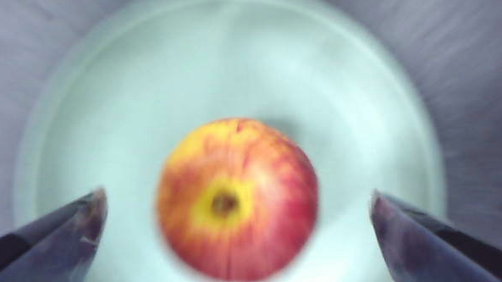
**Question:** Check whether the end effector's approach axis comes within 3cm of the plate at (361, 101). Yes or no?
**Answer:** No

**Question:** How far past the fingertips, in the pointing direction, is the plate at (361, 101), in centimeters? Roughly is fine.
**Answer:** Still 7cm.

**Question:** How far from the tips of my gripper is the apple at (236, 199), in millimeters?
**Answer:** 3mm from the fingertips.

